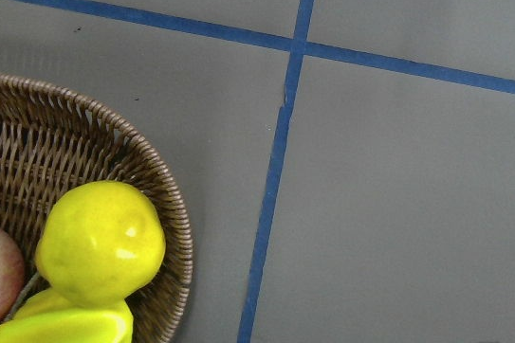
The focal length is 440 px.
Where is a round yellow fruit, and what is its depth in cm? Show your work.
Pixel: (101, 245)
Edge pixels: (58, 201), (143, 285)
Apparent span = sqrt((143 - 58)^2 + (285 - 201)^2) = 120 px
Physical span ≈ 7.3 cm
Distance = focal length * physical span / apparent span = 440 * 7.3 / 120 = 26.8 cm
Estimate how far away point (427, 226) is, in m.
0.34
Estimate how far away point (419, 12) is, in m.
0.32
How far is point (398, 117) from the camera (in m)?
0.33
